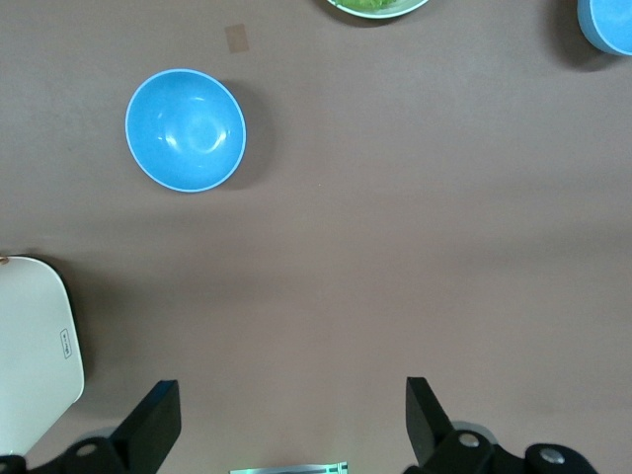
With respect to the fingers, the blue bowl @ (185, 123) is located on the left.
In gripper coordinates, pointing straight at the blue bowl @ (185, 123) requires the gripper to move up.
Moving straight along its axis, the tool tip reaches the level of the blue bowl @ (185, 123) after 0.316 meters.
